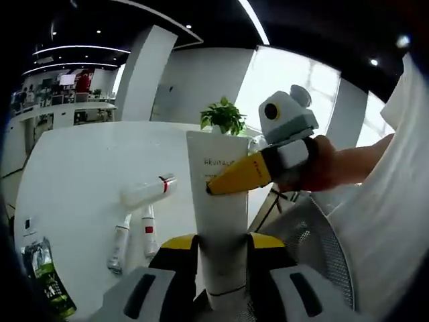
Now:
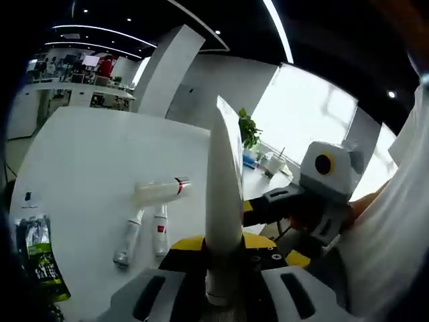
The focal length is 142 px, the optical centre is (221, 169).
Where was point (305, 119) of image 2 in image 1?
hidden
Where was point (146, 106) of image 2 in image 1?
[129, 112]
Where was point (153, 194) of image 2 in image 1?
[138, 197]
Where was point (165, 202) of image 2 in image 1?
[152, 203]
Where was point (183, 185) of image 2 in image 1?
[168, 183]
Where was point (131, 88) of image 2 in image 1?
[112, 98]
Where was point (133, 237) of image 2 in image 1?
[123, 242]
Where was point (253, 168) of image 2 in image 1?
hidden
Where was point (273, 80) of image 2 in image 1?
[252, 64]
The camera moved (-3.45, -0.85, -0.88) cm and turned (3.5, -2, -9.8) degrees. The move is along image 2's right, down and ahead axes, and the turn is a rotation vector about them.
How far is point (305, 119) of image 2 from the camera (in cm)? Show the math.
In image 1: hidden, so can't triangulate
Depth by eye ≈ 207.0 cm
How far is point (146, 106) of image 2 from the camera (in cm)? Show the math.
In image 1: (129, 112)
Lens distortion: too large to triangulate
Depth by eye ≈ 227.6 cm
